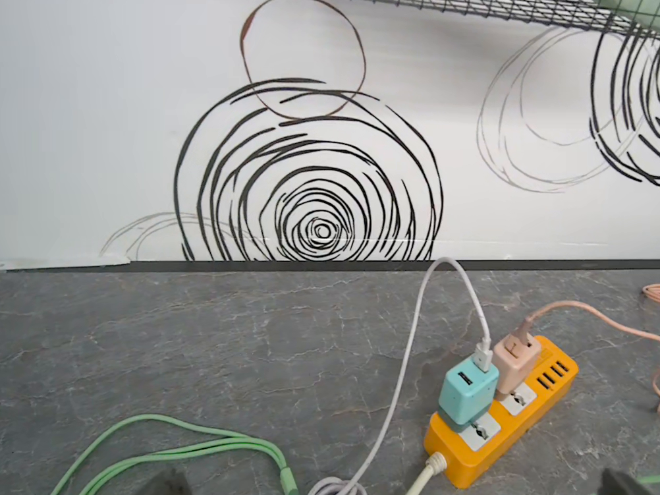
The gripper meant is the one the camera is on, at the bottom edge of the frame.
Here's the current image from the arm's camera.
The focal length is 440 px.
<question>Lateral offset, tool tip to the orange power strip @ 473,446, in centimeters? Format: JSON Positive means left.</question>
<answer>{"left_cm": -6.6}</answer>
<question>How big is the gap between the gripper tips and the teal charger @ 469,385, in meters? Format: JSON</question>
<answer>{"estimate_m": 0.248}</answer>
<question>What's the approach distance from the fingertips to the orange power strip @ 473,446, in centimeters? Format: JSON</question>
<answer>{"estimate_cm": 17.6}</answer>
